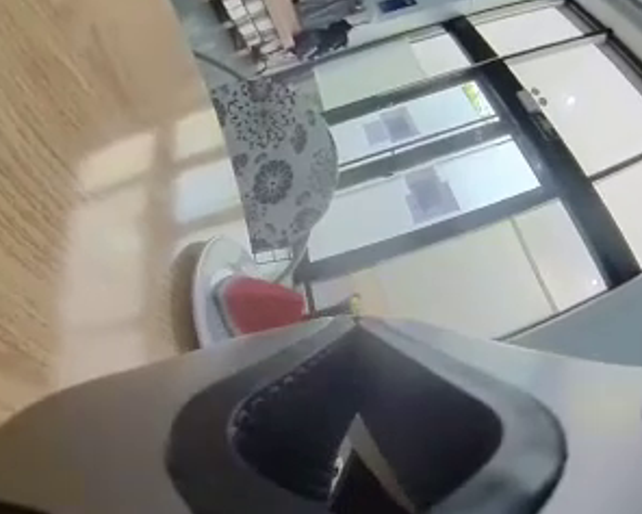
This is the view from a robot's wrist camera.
**Give me the depth of the spot at (261, 40). Report lengths in m. Round it.**
~2.5 m

**What's the range from the camera to the wedge at (259, 304), in m? Round it.**
~0.3 m

**What's the distance from my viewpoint to the spot at (512, 111), in m? Round it.**
~2.5 m

**Based on this photo, what's the distance between the spot at (109, 66) and the wedge at (259, 304), in m? Round it.**
~0.2 m

**Roughly how far is the spot at (630, 254) from the spot at (261, 40) in the actual scene, in m? Round it.**
~3.6 m

**Of the two, the spot at (109, 66) and the spot at (567, 185), which one is farther back?**
The spot at (567, 185)

**Camera-to-spot at (384, 248) range, in m? Round it.**
~2.6 m

**Give the depth of the spot at (630, 254) relative to the camera. Report lengths in m. Round it.**
~1.9 m

